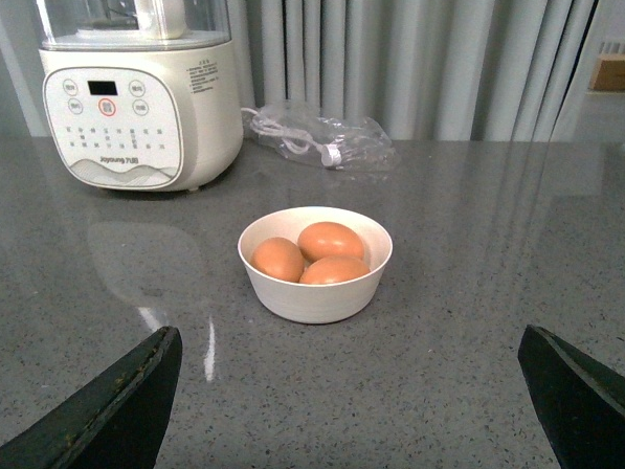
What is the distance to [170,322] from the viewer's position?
306mm

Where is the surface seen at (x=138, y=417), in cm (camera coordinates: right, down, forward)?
(-3.3, 3.5, 7.8)

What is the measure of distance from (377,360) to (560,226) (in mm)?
292

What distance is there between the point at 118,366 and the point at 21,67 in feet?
2.66

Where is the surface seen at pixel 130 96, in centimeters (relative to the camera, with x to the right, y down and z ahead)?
(-18.5, -14.0, 42.2)

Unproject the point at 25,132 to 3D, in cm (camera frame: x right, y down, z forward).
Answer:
(-53.3, -19.0, 76.6)

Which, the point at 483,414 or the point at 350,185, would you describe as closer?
the point at 483,414

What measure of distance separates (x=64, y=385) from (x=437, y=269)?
29.6cm

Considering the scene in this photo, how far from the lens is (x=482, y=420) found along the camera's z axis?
0.767 ft

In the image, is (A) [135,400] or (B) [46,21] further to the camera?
(B) [46,21]

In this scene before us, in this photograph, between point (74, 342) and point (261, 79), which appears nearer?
point (74, 342)

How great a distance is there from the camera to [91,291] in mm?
340

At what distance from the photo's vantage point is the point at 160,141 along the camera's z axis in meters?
0.44

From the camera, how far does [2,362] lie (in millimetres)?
271

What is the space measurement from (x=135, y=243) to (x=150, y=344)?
35.0cm

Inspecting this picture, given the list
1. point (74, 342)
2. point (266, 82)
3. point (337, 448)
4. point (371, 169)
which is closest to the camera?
point (337, 448)

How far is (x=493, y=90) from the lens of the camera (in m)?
0.69

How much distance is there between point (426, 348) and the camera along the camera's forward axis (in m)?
0.28

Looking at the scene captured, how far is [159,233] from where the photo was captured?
42.4 centimetres

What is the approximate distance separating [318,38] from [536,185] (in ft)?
1.25

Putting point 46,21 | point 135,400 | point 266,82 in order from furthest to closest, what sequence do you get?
point 266,82, point 46,21, point 135,400

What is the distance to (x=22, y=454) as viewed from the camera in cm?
5.9

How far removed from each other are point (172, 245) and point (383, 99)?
18.34 inches
